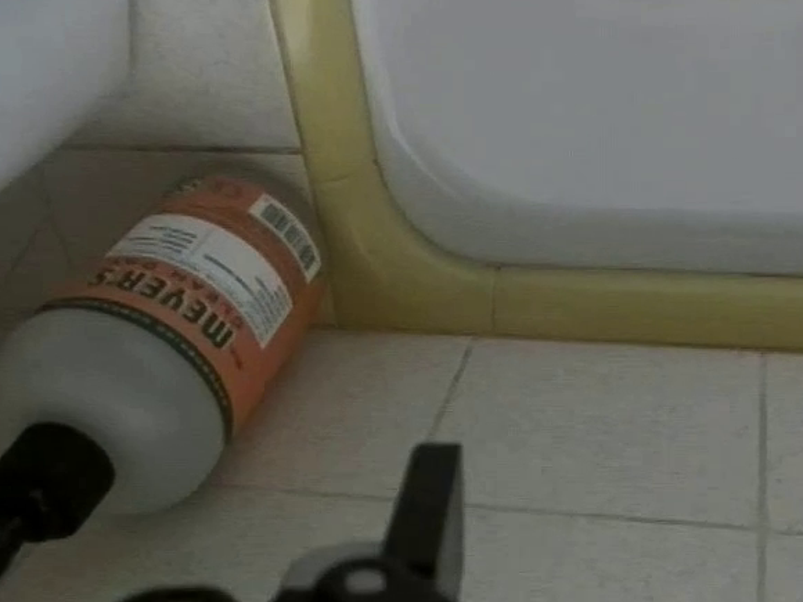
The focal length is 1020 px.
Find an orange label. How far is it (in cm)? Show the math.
Location: (206, 277)
Endpoints: (129, 232), (297, 344)
Apparent span = sqrt((297 - 129)^2 + (344 - 232)^2) = 202 px
Physical span: about 6.3 cm
Distance = focal length * physical span / apparent span = 1020 * 6.3 / 202 = 31.8 cm
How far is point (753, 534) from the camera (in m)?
0.295
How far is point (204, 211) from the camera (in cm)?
33.0
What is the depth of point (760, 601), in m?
0.274
